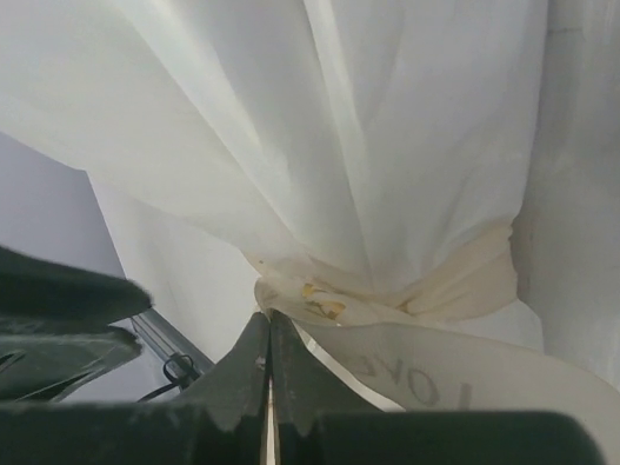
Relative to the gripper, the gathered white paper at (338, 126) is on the right.
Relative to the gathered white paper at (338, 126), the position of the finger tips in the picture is lower.
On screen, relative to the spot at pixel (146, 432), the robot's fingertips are higher.
